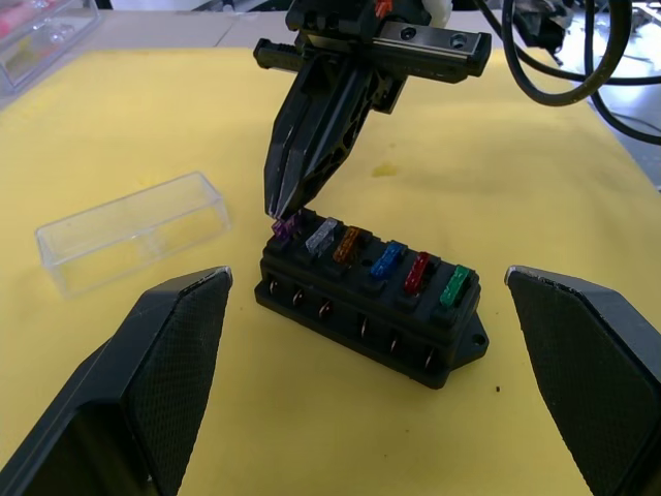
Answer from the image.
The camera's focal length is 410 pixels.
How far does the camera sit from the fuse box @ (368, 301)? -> 0.155 metres
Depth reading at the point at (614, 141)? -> 0.292 metres
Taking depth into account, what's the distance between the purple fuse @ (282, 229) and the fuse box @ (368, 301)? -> 0.051 metres
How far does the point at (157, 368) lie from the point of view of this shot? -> 0.064 metres
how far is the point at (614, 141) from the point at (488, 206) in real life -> 0.138 metres
